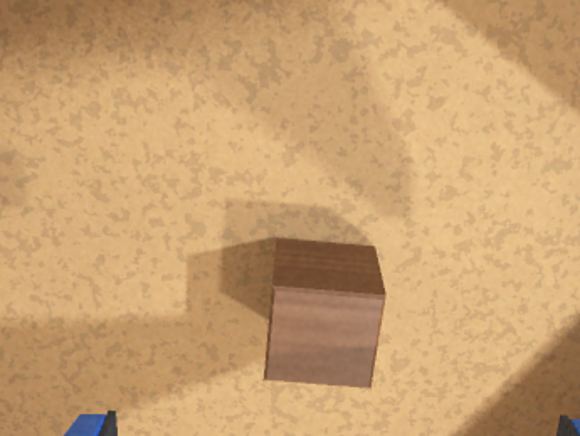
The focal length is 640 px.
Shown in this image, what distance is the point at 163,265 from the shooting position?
7.32 inches

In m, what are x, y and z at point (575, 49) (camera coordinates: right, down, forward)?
(0.072, -0.042, 0.158)

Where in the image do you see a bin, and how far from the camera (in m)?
[321,103], 0.165 m

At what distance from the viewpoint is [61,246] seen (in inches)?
7.25

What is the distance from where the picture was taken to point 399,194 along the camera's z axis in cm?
17.5

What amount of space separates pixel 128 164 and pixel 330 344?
71mm

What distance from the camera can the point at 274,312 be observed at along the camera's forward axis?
0.159 m

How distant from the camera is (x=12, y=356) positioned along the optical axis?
0.656 ft

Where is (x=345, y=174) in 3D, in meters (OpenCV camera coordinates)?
(0.015, -0.012, 0.173)

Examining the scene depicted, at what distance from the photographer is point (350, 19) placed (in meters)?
0.156

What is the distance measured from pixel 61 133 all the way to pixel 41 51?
0.85 inches

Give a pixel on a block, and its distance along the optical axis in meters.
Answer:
(325, 313), 0.159 meters

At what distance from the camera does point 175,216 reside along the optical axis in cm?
18.0

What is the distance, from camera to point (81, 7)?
0.157m
